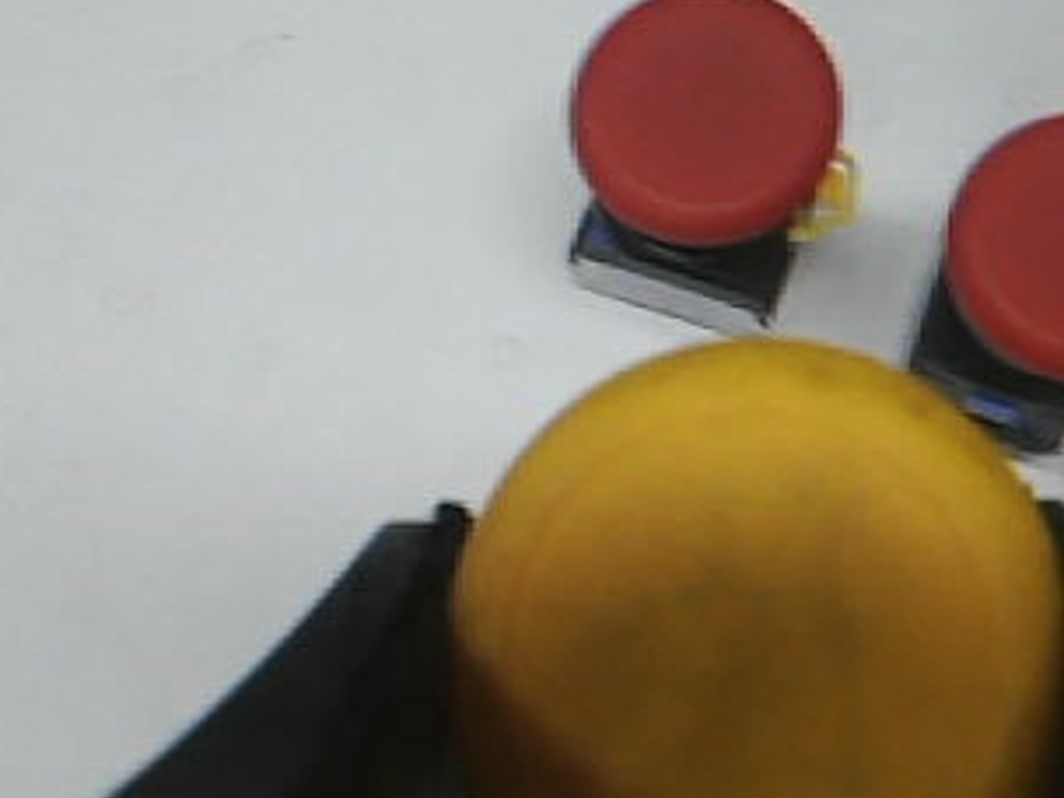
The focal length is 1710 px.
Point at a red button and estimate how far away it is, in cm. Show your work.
Position in the image: (705, 113)
Endpoints: (572, 117), (838, 117)
Span in the image = 838 - 572 = 266 px
Real span: about 3.7 cm
Depth = focal length * real span / span in the image = 1710 * 3.7 / 266 = 23.8 cm
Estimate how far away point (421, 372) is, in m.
0.300
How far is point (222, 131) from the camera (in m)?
0.310
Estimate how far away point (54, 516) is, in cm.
29.1
